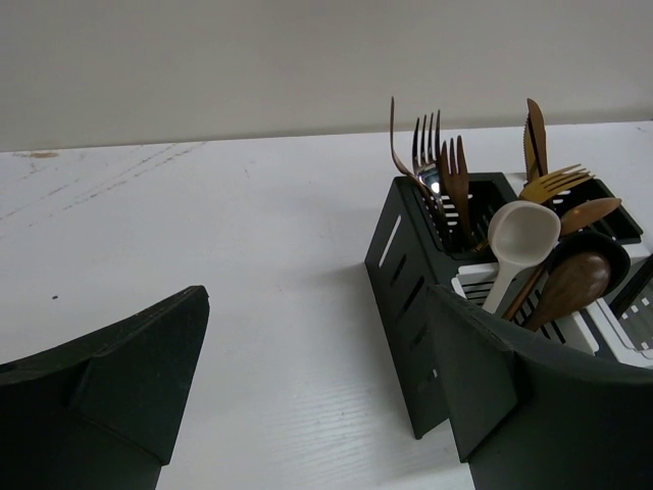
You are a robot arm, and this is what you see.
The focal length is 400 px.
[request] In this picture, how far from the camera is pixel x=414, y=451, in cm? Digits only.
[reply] 33.5
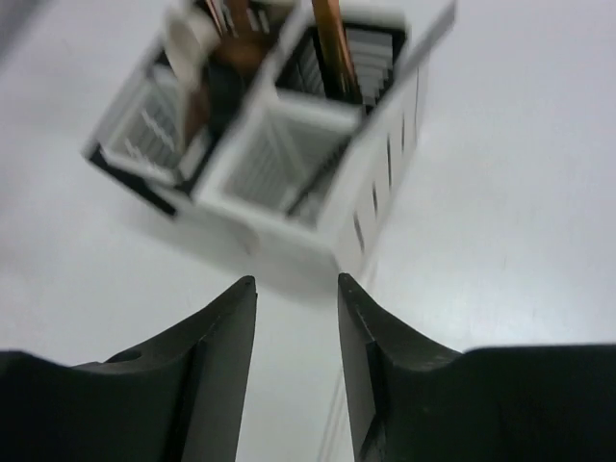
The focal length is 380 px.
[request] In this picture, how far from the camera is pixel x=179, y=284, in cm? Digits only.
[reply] 38.6
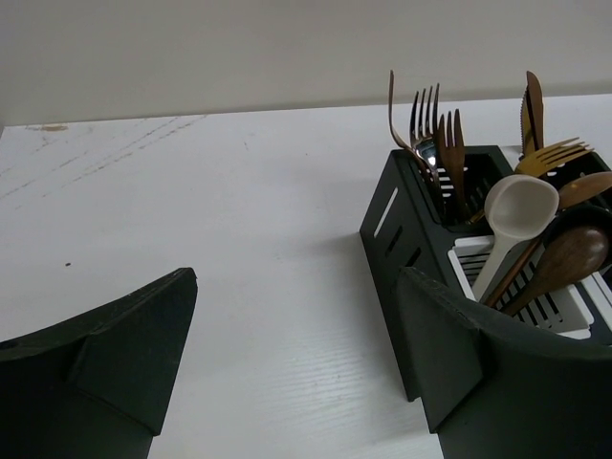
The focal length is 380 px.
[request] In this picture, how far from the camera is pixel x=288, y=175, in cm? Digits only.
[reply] 46.9
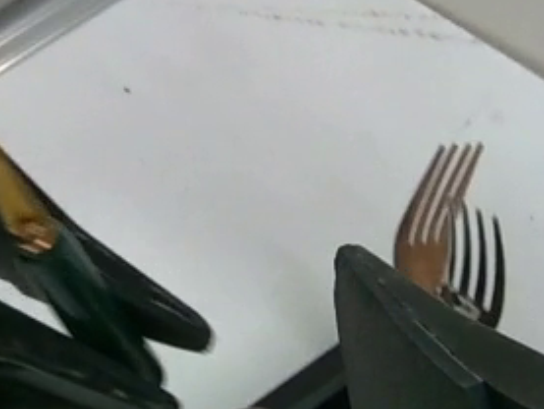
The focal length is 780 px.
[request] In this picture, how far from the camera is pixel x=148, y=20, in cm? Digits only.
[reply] 62.7
